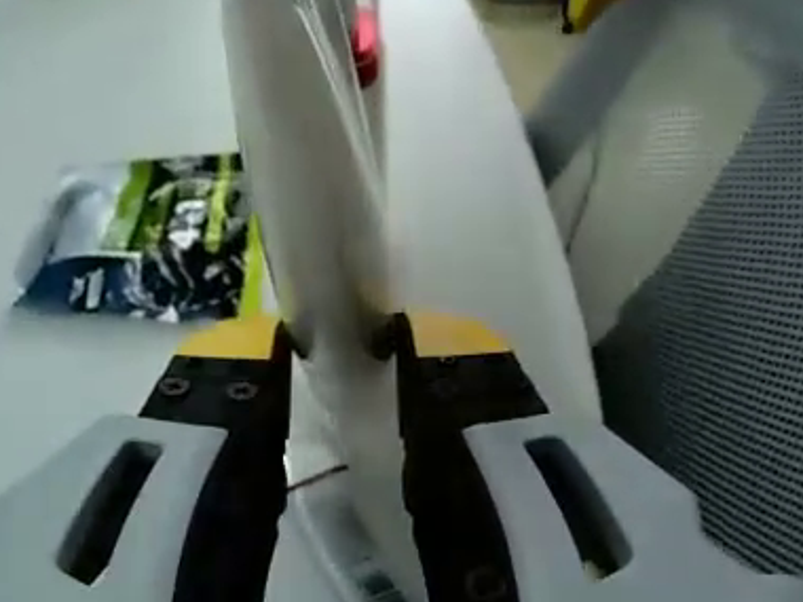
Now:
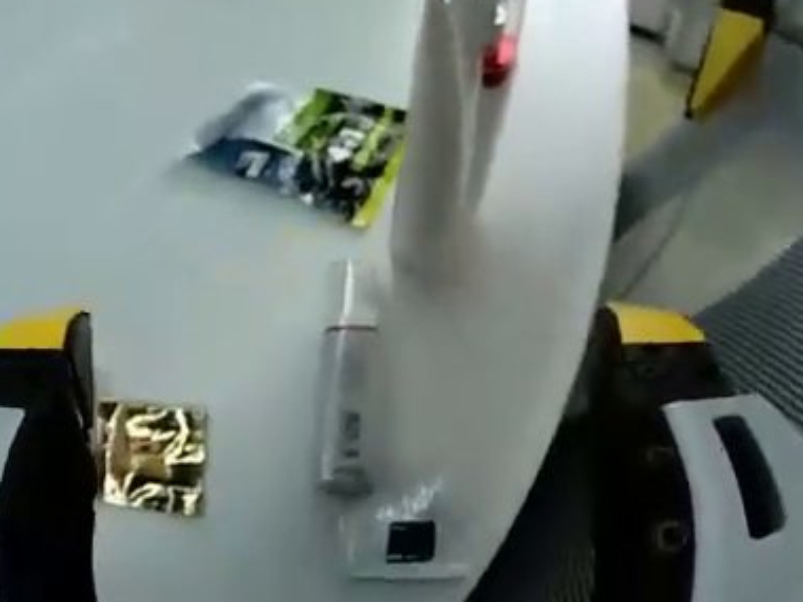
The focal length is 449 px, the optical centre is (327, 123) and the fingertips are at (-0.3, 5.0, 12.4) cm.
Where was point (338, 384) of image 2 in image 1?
[331, 556]
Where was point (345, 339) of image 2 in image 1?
[304, 499]
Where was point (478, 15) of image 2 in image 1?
out of view
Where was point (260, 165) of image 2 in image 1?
[98, 289]
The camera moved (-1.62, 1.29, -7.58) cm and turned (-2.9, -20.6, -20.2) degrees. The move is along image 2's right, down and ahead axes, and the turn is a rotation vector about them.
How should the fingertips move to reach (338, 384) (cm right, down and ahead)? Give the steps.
Same point in image 1: (331, 556)
Lens distortion: too large to triangulate
Depth by eye ~ 17.9 cm
Right of the camera ~ 0.5 cm
Down from the camera ~ 11.9 cm
Offset = (right, down, depth) - fingertips = (0.5, 11.9, 17.9) - (-0.3, 5.0, 12.4) = (0.8, 6.9, 5.5) cm
Between the fingers? no
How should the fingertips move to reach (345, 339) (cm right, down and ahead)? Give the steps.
Same point in image 1: (304, 499)
Lens distortion: too large to triangulate
Depth by eye ~ 19.7 cm
Right of the camera ~ 0.9 cm
Down from the camera ~ 10.3 cm
Offset = (right, down, depth) - fingertips = (0.9, 10.3, 19.7) - (-0.3, 5.0, 12.4) = (1.2, 5.3, 7.3) cm
Between the fingers? no
